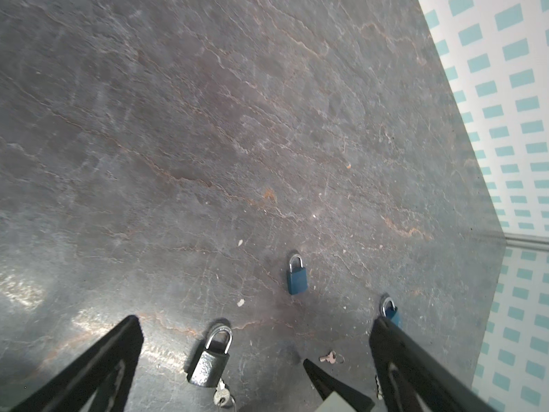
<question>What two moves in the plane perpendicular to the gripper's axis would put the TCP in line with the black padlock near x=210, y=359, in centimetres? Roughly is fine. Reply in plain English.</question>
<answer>The sideways and vertical offset from the gripper's axis to the black padlock near x=210, y=359 is 4 centimetres to the left and 13 centimetres down.</answer>
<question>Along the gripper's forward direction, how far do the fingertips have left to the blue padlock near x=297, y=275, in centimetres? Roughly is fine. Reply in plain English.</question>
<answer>The blue padlock near x=297, y=275 lies ahead of the gripper tips, along the gripper axis, by 14 centimetres.</answer>
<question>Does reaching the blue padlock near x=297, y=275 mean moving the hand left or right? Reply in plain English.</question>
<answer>With the gripper as reference, the blue padlock near x=297, y=275 sits to the right.</answer>
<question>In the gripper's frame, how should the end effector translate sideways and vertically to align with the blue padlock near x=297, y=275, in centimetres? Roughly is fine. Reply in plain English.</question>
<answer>To center the blue padlock near x=297, y=275 on the tool axis, the gripper moves 5 centimetres to the right and 11 centimetres down.</answer>
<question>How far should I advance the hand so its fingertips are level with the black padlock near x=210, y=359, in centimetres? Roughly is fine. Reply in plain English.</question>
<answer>The approach depth from the fingertips to the black padlock near x=210, y=359 is about 7 centimetres.</answer>
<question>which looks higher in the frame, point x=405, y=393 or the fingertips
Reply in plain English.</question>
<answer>In the frame, the fingertips appear higher than point x=405, y=393.</answer>
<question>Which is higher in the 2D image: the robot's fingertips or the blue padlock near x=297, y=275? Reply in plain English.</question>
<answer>In the 2D image, the blue padlock near x=297, y=275 appears higher than the robot's fingertips.</answer>
